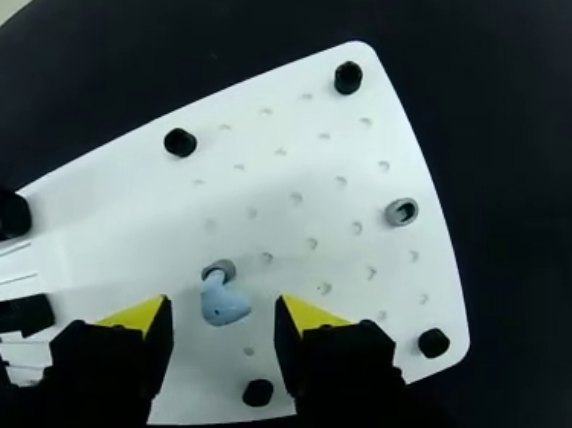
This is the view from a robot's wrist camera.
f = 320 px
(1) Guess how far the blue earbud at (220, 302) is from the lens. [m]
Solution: 0.108 m
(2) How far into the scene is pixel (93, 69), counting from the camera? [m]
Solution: 0.157 m
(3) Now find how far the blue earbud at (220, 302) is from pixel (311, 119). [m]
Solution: 0.085 m
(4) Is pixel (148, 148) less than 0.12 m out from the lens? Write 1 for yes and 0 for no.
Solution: 0
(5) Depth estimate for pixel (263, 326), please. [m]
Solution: 0.138 m
